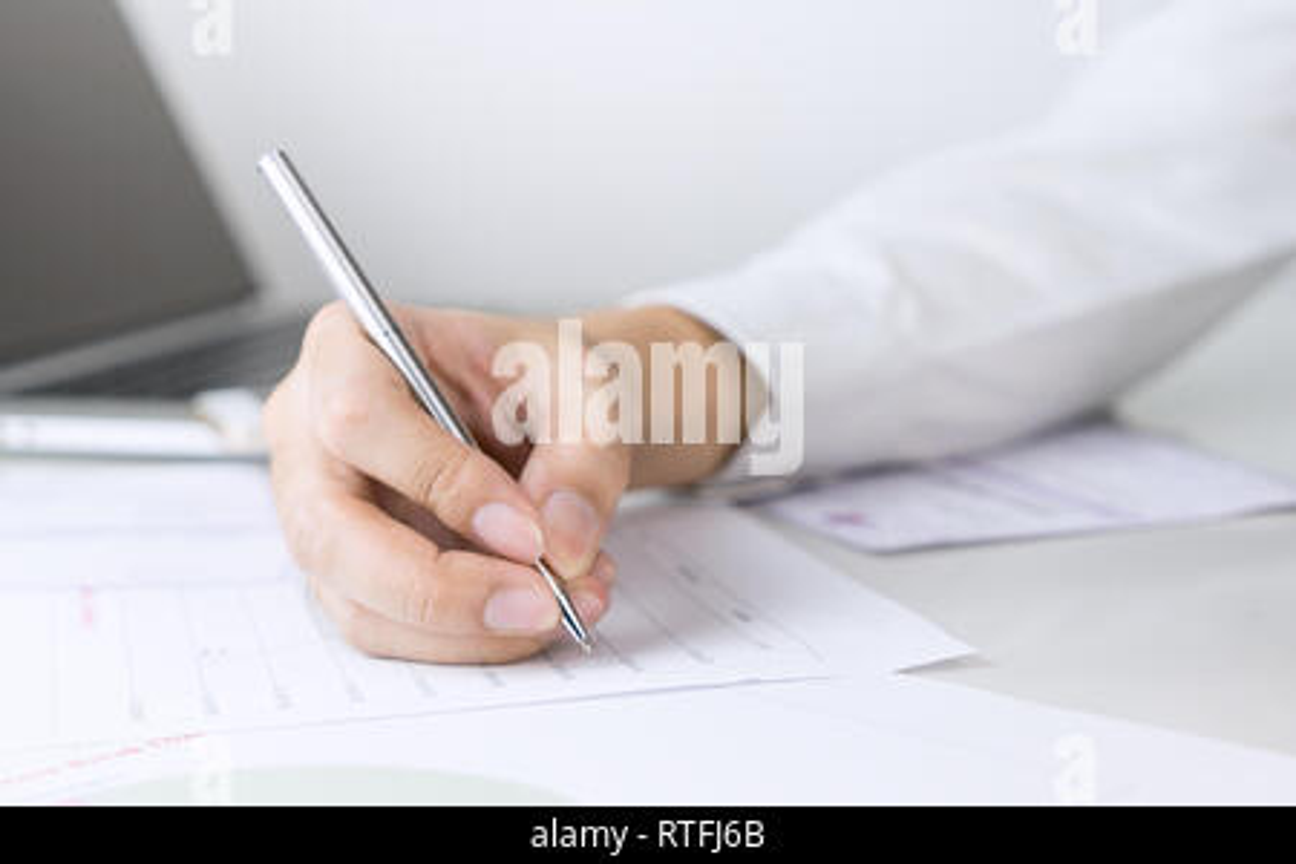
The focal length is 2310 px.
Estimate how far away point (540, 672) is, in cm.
50.9
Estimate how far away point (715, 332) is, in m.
0.64
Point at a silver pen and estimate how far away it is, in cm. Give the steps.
Position in the image: (384, 329)
Edge pixels: (269, 156), (591, 646)
Apparent span = √((591 − 269)² + (646 − 156)²) = 586 px
Actual span ≈ 13.2 cm
Distance = focal length × actual span / apparent span = 2310 × 13.2 / 586 = 52.0 cm
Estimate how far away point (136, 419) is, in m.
0.70
